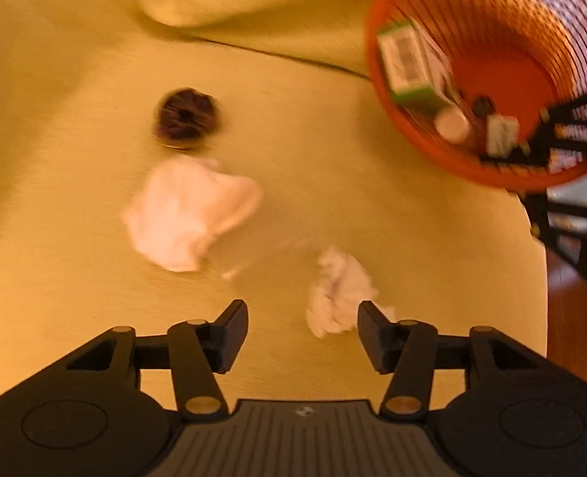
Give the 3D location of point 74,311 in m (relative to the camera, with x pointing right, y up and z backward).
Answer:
(-0.170, -0.056, -0.174)

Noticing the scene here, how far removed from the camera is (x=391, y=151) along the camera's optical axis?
0.26m

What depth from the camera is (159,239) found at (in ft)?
0.64

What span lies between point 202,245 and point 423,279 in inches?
6.94

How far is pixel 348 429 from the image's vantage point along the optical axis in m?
0.05

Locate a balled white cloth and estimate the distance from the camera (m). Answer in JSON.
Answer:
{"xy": [189, 213], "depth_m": 0.191}

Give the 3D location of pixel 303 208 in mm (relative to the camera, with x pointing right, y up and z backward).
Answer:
(8, 24, -237)

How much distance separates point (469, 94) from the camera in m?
0.22

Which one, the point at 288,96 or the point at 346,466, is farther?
the point at 288,96

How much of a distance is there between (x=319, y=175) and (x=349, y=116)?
2.96 inches

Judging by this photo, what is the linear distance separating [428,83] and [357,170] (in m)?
0.11

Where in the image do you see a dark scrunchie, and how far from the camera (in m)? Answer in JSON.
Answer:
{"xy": [187, 114], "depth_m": 0.218}

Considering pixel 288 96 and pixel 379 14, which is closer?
pixel 379 14

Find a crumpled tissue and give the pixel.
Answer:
(340, 291)

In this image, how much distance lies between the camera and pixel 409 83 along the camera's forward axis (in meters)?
0.16

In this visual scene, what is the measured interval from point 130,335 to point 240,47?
0.32 m

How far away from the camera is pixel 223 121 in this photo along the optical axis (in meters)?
0.25

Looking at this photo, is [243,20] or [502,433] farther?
[243,20]

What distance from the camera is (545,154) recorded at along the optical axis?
123mm

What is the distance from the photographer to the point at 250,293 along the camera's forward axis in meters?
0.21
